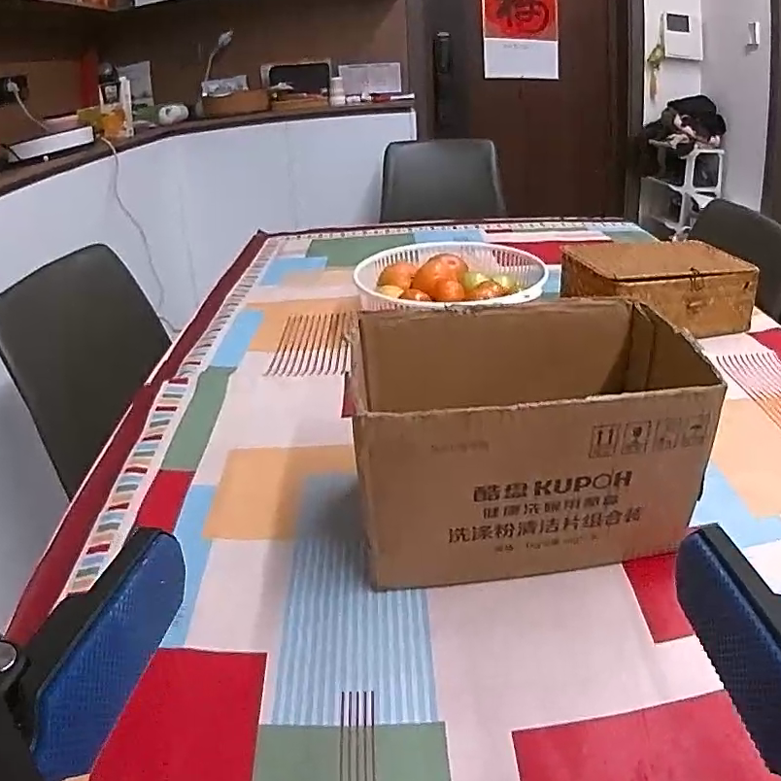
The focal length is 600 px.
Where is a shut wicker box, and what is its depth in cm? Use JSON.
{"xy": [660, 284], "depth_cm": 70.1}
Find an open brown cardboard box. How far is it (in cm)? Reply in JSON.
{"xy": [533, 479], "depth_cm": 35.6}
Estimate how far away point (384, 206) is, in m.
1.853
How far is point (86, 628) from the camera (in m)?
0.078
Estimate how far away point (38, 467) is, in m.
1.086
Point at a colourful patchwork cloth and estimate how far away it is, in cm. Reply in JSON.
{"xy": [338, 673], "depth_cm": 33.6}
